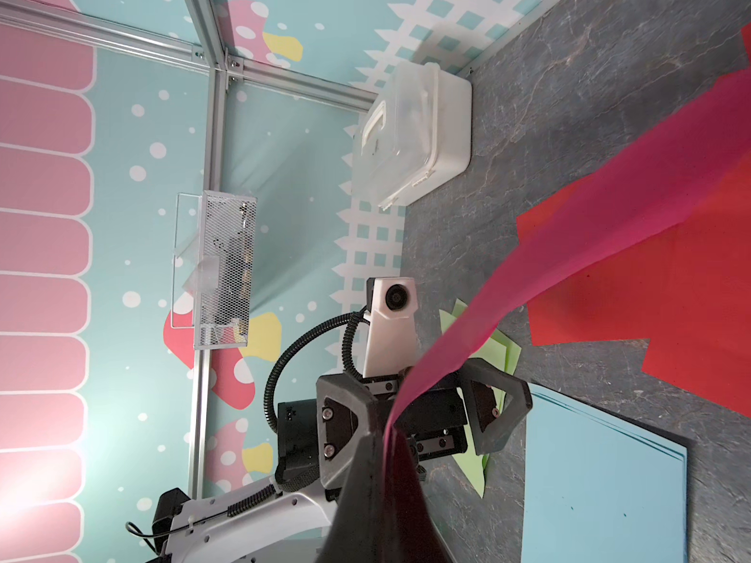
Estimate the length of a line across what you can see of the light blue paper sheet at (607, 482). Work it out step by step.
Actual size: about 15.4 cm
Endpoints: (526, 479), (685, 485)
Apparent size = sqrt((685 - 526)^2 + (485 - 479)^2) = 159 px
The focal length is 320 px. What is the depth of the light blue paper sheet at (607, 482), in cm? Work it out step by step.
Distance from the camera = focal length * actual size / apparent size = 320 * 15.4 / 159 = 31.0 cm
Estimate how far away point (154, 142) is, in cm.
62.1
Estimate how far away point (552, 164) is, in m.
0.36
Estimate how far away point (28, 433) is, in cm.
60.6
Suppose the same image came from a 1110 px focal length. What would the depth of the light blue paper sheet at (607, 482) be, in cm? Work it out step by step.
Distance from the camera = focal length * actual size / apparent size = 1110 * 15.4 / 159 = 107.5 cm
